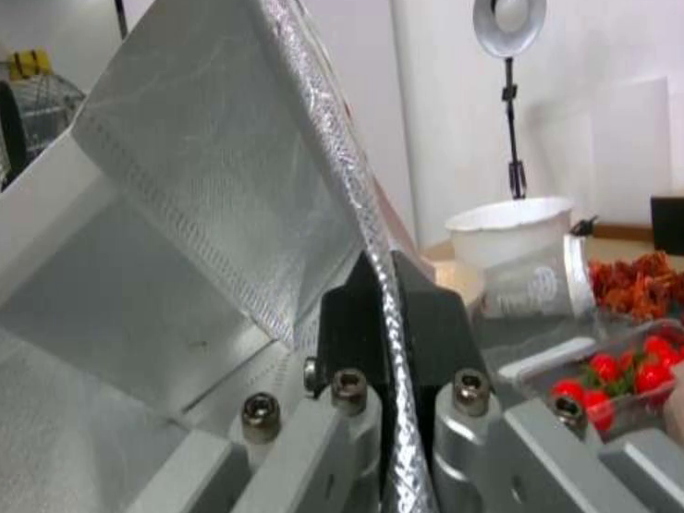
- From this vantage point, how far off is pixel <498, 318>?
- Close to 0.648 m.
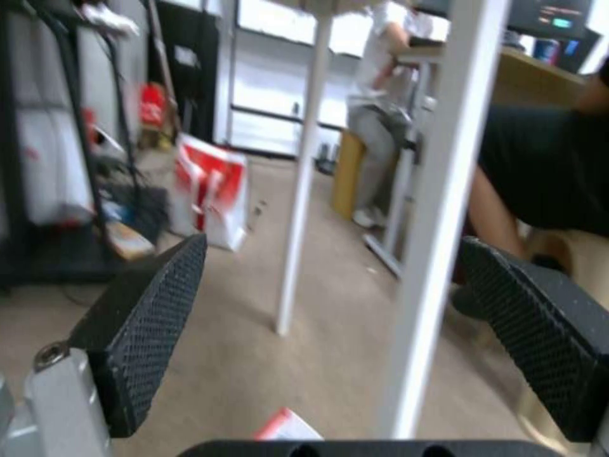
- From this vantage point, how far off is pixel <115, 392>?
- Close to 0.064 m.
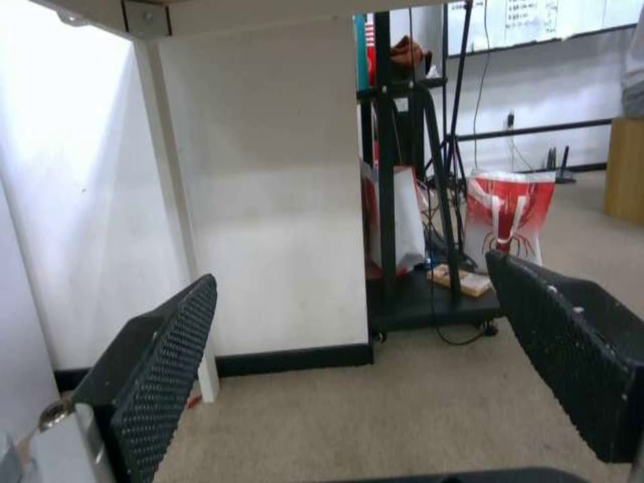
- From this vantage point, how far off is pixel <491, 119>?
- Close to 2.697 m.
